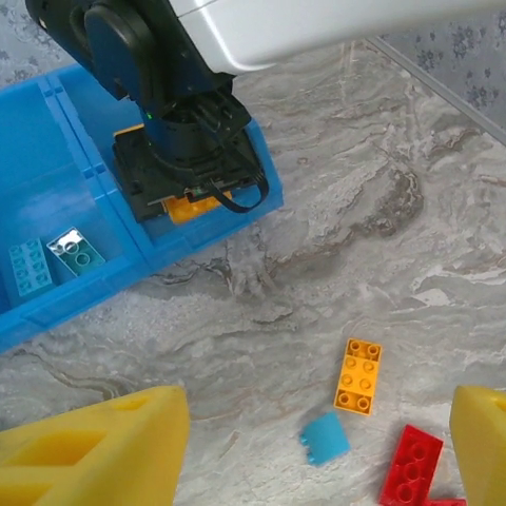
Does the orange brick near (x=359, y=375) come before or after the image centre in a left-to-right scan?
after

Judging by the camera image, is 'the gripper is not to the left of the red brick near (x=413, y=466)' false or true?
false

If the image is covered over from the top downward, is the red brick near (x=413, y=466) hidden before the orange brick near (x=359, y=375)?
no

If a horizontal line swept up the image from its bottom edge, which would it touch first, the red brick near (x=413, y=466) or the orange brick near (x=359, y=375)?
the red brick

